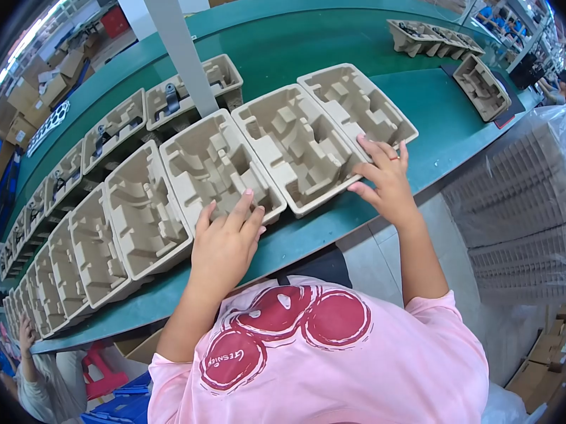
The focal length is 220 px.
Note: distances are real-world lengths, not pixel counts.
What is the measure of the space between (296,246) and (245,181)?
0.499 ft

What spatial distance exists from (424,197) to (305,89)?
3.851 ft

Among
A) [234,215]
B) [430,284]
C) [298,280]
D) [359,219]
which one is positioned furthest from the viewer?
[298,280]

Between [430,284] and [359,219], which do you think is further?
[359,219]

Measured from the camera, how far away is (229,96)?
41.4 centimetres

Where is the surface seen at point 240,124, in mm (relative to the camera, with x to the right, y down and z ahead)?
(-72, -150, 345)

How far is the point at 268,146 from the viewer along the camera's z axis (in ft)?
1.088

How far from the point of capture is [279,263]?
39.2cm

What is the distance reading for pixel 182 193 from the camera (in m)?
0.316

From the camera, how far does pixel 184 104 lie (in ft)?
1.217

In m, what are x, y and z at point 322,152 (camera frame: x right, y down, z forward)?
(0.066, -0.102, 0.357)

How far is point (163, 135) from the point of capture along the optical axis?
47.5cm

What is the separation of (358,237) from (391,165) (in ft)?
2.957

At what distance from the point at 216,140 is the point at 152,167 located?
134 mm

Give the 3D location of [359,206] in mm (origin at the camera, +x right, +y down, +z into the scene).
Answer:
(155, -12, 423)

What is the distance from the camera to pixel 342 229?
0.410 metres

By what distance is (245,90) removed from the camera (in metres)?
0.673

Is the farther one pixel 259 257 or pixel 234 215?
pixel 259 257

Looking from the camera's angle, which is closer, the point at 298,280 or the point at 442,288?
the point at 442,288

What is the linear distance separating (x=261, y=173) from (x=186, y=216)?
133 mm

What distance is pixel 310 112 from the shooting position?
355mm

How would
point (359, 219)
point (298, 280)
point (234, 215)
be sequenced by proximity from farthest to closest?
1. point (298, 280)
2. point (359, 219)
3. point (234, 215)

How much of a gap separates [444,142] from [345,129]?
0.366 meters
